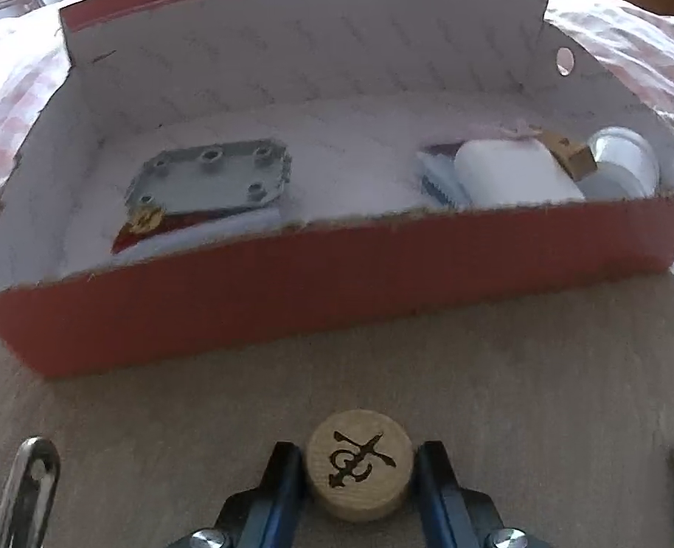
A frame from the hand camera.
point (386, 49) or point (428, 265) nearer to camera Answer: point (428, 265)
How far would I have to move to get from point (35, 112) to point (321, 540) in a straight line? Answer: 39.7 cm
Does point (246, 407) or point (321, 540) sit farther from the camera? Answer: point (246, 407)
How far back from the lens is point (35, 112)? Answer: 31.4 cm
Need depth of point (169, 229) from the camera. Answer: 15.4 cm
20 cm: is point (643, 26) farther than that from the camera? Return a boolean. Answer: true
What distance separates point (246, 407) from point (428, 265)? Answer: 7.0 cm
